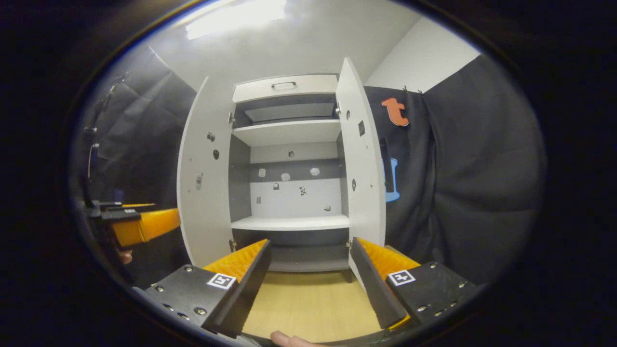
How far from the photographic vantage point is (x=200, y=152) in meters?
0.366

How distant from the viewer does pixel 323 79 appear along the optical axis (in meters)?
0.602

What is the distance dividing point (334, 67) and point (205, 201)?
2.727m

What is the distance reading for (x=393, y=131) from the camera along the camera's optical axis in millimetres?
899

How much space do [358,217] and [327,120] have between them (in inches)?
16.79

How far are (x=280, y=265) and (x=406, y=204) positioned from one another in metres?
0.863

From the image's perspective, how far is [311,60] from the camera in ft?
5.690

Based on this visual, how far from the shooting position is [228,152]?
55.4cm

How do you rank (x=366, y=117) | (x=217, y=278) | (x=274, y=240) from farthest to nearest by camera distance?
(x=274, y=240)
(x=366, y=117)
(x=217, y=278)

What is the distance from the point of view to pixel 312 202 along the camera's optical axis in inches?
32.63

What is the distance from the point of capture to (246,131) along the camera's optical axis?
594 mm

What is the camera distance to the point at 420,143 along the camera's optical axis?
2.804 ft

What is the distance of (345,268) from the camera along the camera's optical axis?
0.537 m

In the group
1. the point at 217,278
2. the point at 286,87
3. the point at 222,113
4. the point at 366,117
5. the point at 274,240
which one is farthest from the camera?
the point at 274,240

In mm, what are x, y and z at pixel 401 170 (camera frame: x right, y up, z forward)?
(602, 52, 878)

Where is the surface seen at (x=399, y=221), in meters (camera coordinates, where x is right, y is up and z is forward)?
(0.607, -0.336, 0.871)

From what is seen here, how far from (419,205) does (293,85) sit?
3.677ft

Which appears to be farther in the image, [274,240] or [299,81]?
[274,240]

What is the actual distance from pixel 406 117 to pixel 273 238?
4.220ft

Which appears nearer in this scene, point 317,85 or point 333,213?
point 317,85

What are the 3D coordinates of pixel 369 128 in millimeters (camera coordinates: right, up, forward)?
(127, 116, 295)

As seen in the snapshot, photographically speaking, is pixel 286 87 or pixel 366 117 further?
pixel 286 87

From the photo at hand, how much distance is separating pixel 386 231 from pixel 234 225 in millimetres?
899
